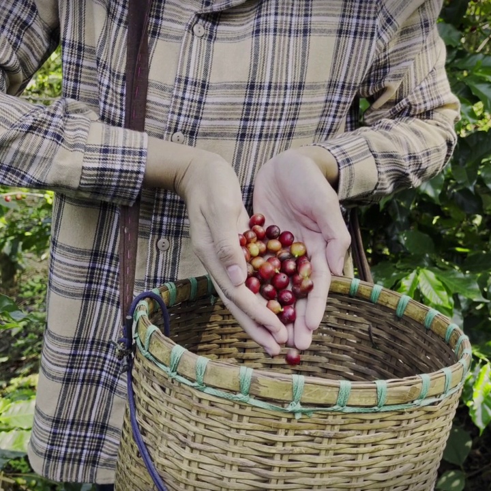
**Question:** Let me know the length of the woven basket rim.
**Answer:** ~277 millimeters

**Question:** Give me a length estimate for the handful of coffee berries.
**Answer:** ~155 millimeters

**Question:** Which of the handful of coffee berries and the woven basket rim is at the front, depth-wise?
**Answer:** the woven basket rim

